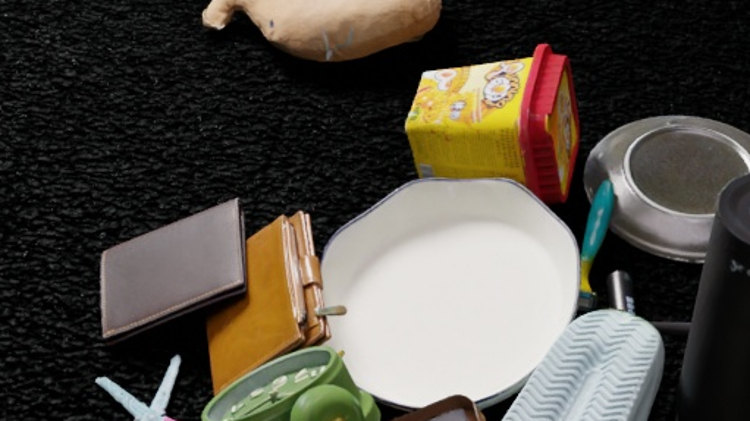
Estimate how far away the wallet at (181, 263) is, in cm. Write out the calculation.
Edges: (99, 299), (245, 243)
Physical span across the line of sight ≈ 12.0 cm
Apparent span = sqrt((245 - 99)^2 + (299 - 243)^2) = 156 px
Focal length ≈ 1350 px
Distance from the camera = focal length * physical span / apparent span = 1350 * 12.0 / 156 = 103.8 cm
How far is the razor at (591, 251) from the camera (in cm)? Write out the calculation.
Edges: (607, 179), (579, 309)
Physical span across the line of sight ≈ 10.7 cm
Apparent span = sqrt((607 - 579)^2 + (309 - 179)^2) = 133 px
Distance from the camera = focal length * physical span / apparent span = 1350 * 10.7 / 133 = 108.6 cm
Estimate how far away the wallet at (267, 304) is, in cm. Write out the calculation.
Edges: (304, 212), (216, 394)
Physical span across the line of sight ≈ 15.1 cm
Apparent span = sqrt((304 - 216)^2 + (394 - 212)^2) = 202 px
Distance from the camera = focal length * physical span / apparent span = 1350 * 15.1 / 202 = 100.9 cm
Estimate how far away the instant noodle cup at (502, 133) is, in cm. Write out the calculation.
Edges: (404, 123), (579, 123)
Physical span across the line of sight ≈ 14.5 cm
Apparent span = 579 - 404 = 175 px
Distance from the camera = focal length * physical span / apparent span = 1350 * 14.5 / 175 = 111.9 cm
